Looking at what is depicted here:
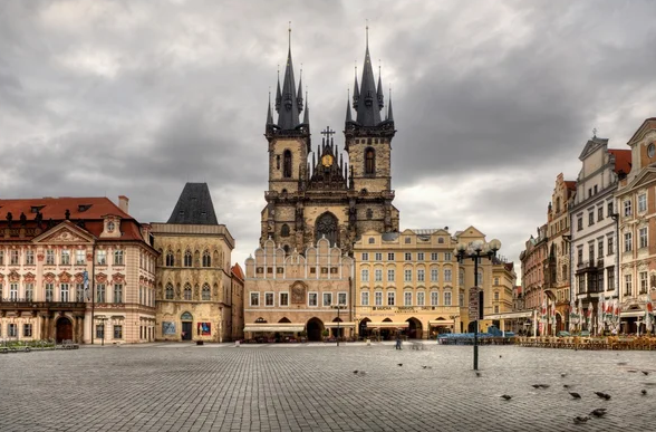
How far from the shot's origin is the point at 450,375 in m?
24.4

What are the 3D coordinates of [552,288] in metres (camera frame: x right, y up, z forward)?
(23.00, -7.42, 79.48)

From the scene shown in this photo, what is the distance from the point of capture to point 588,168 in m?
69.7

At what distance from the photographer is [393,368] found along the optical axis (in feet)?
93.3

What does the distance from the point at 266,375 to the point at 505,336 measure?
45.2 meters

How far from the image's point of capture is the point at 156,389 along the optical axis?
2056 cm

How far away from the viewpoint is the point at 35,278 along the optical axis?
76592 millimetres

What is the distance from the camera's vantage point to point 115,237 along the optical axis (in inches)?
3001

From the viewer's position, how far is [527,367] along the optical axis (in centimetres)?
2822

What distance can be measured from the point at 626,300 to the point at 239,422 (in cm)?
5144

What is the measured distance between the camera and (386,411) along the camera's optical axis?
15.3 m

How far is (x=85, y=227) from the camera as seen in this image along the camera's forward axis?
254 feet

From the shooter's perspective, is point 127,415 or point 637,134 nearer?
point 127,415

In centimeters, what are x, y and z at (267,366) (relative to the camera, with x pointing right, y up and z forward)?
(-247, -611, 3151)

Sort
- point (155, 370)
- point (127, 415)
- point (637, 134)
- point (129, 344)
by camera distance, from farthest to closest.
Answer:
point (129, 344) → point (637, 134) → point (155, 370) → point (127, 415)

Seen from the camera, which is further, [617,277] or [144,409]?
[617,277]

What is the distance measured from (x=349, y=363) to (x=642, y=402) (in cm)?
1816

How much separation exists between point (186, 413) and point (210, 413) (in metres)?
0.47

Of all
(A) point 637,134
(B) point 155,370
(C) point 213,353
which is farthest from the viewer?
(A) point 637,134

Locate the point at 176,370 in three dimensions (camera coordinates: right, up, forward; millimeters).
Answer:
(-5666, -5770, 29094)

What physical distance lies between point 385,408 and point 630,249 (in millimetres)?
49639

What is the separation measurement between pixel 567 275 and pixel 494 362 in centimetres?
4662

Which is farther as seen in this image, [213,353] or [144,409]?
[213,353]
